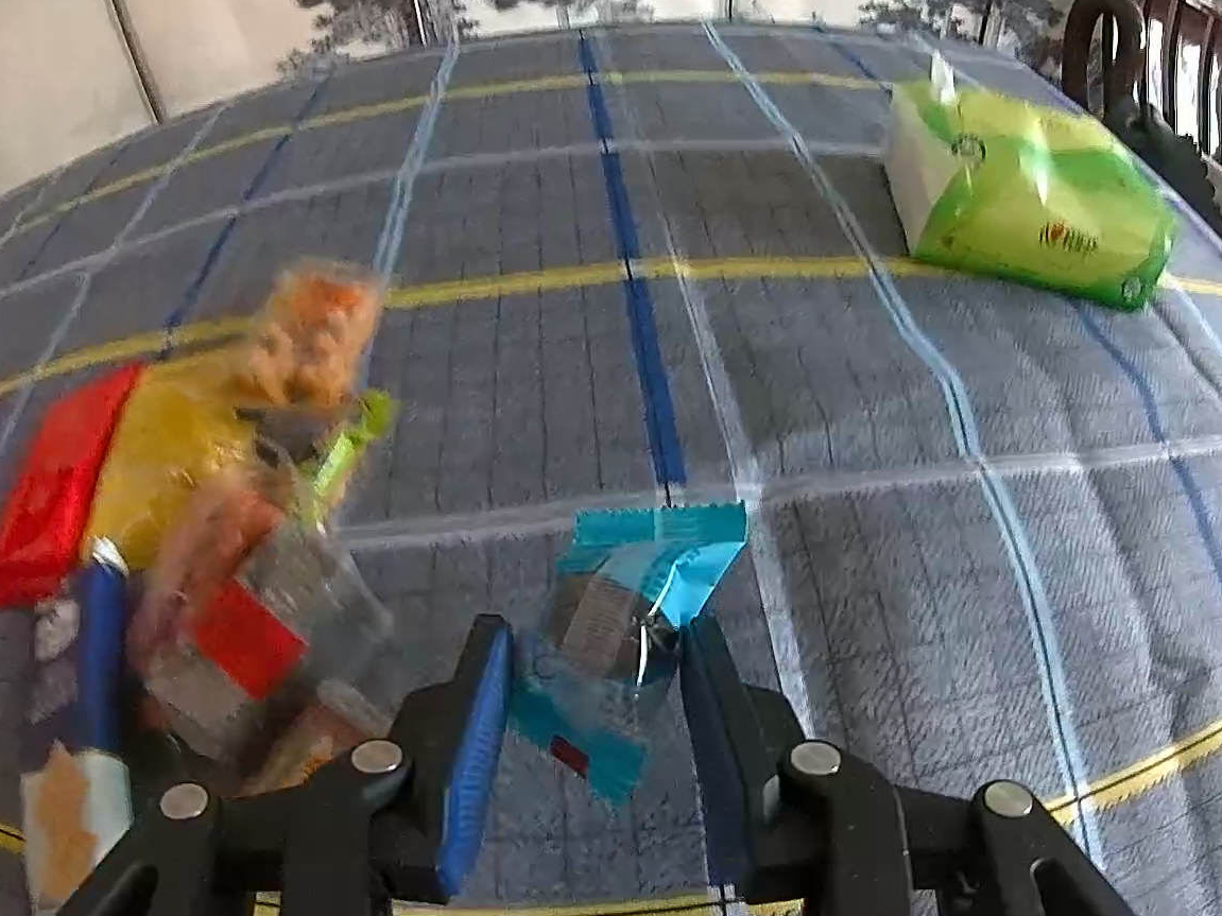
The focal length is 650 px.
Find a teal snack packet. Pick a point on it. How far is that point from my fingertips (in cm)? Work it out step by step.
Where the fingertips would meet: pixel (598, 640), depth ≈ 12.9 cm
Teal snack packet: pixel (637, 571), depth ≈ 11.3 cm
Ahead = object depth - fingertip depth = 11.3 - 12.9 = -1.6 cm
Right of the fingertips ≈ 0.7 cm
Down from the fingertips ≈ -1.7 cm
Straight-line distance = √(ahead² + right² + down²) = √((-1.6)² + 0.7² + (-1.7)²) = 2.4 cm
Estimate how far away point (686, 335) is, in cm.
22.7
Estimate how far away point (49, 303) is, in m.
0.29
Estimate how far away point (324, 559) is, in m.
0.14
